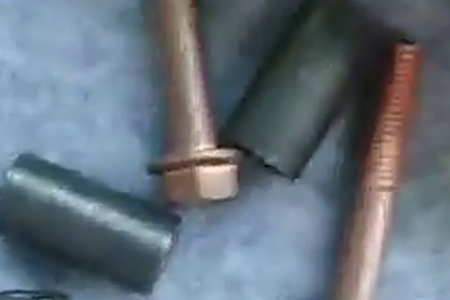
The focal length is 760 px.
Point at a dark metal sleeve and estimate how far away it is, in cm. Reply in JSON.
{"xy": [107, 231], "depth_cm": 14.7}
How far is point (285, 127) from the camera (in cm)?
14.5
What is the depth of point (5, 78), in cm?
16.6
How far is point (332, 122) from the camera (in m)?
0.151
